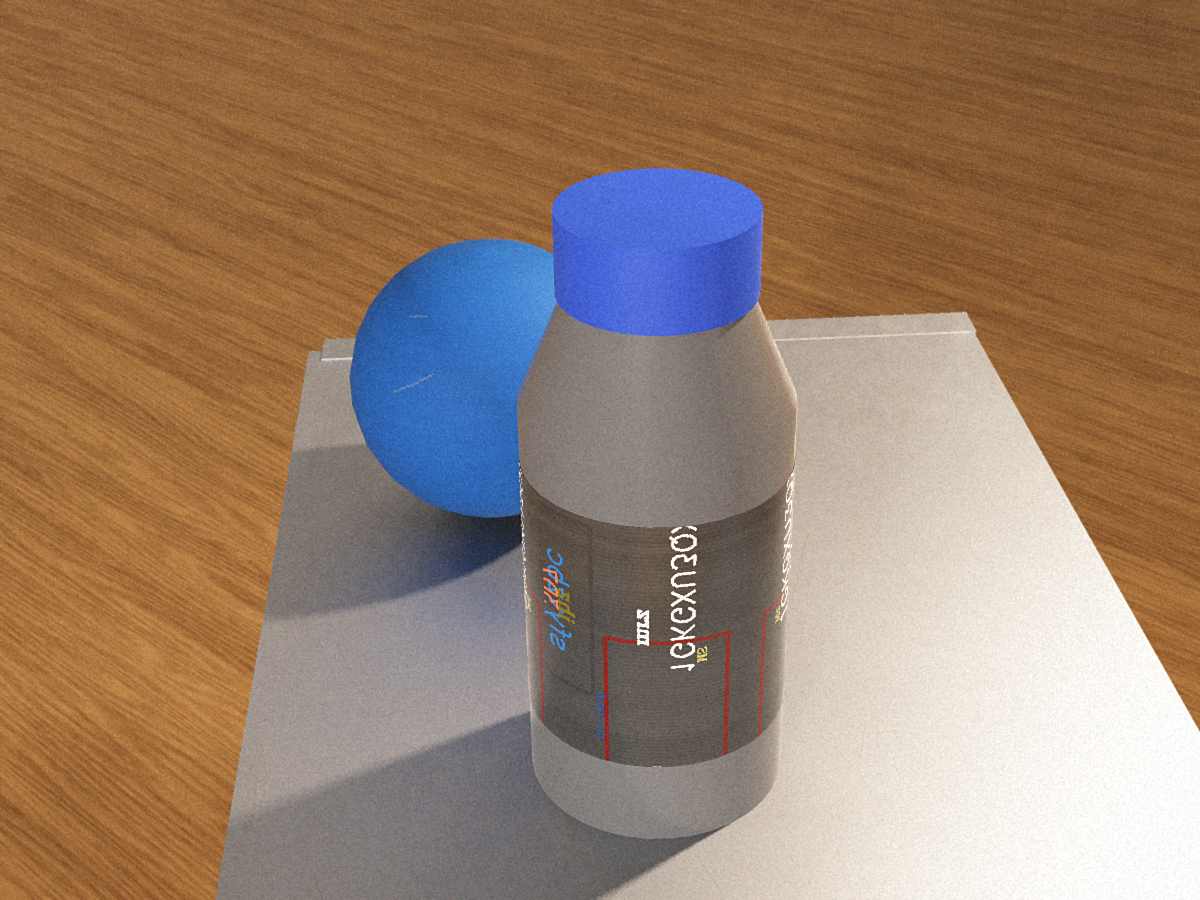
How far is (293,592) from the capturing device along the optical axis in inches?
13.48

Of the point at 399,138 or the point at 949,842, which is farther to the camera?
the point at 399,138

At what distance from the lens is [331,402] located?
0.41m

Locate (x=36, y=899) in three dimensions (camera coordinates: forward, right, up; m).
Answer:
(1.000, -0.322, -0.257)

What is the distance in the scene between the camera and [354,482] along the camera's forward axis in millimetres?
378

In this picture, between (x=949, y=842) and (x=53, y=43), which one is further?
(x=53, y=43)

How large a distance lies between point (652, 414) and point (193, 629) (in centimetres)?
102.9

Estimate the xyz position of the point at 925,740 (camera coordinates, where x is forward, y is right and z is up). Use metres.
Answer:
(0.301, 0.056, -0.050)

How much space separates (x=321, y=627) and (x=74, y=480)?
1.13 metres

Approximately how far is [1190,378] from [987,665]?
1.29 m

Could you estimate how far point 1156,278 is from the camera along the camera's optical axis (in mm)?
1700

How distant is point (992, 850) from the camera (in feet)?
0.91

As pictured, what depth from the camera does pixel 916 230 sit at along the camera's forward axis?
1809 mm

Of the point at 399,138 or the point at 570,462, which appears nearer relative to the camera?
the point at 570,462

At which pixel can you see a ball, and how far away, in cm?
(453, 371), 33.0 cm

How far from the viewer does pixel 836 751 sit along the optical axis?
0.981ft

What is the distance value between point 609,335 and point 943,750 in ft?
0.34

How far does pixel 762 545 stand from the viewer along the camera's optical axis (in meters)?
0.26
